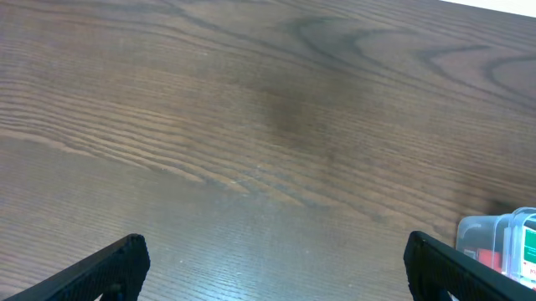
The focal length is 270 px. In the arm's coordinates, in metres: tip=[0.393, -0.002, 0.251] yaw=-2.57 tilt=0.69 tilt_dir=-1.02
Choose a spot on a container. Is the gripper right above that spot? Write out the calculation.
Container: at (496, 239)
Spot straight below the gripper: (265, 223)
Offset right in the image: about 0.255 m
Offset up in the image: about -0.016 m
Image right, in the arm's axes = (cos(yaw), sin(yaw)) = (cos(-2.57), sin(-2.57)) = (-0.841, -0.541)
Image up, in the arm's axes = (-sin(yaw), cos(yaw)) = (0.541, -0.841)
Move = offset right * image right + offset up * image up = 0.255 * (-0.841, -0.541) + (-0.016) * (0.541, -0.841) = (-0.223, -0.124) m
New position = tip + move = (0.393, -0.002) + (-0.223, -0.124) = (0.170, -0.126) m
Distance to move = sqrt((-0.223)^2 + (-0.124)^2) = 0.255 m
Lined up (within 0.02 m)? 0.255 >= 0.02, so no
